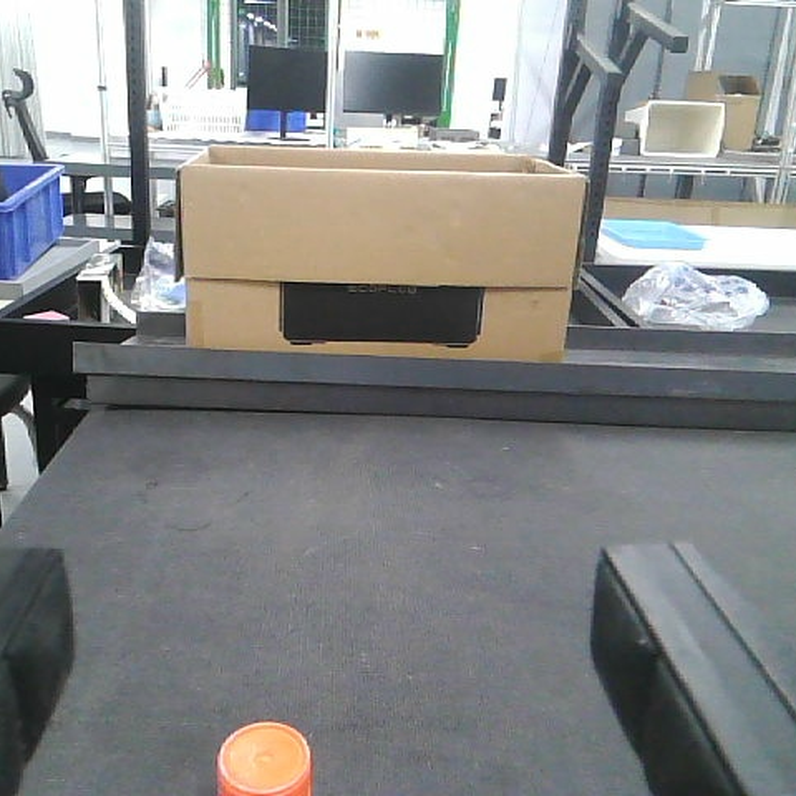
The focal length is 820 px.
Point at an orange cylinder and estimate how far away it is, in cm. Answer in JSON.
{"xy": [264, 762], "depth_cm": 40.0}
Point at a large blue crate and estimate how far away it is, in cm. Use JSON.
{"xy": [14, 231], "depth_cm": 149.9}
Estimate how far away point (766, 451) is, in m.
0.915
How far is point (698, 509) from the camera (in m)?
0.794
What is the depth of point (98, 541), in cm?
71.3
